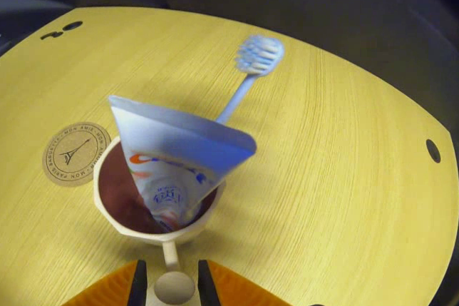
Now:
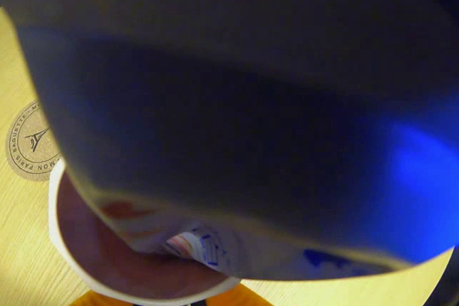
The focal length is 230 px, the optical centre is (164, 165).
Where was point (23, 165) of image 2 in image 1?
[58, 175]
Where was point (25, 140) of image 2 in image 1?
[59, 156]
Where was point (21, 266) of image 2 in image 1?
[50, 257]
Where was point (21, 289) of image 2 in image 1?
[47, 278]
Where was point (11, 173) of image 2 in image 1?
[47, 181]
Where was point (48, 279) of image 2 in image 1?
[74, 267]
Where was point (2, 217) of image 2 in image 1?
[37, 217]
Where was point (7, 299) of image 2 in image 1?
[32, 291]
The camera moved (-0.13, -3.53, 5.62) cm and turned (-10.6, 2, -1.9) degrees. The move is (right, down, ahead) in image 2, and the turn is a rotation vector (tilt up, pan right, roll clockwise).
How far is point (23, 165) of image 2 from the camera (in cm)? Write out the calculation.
In image 1: (58, 175)
Lens distortion: too large to triangulate
Estimated depth ~ 18.1 cm
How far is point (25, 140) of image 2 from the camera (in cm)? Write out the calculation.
In image 1: (59, 156)
Lens distortion: too large to triangulate
Estimated depth ~ 18.7 cm
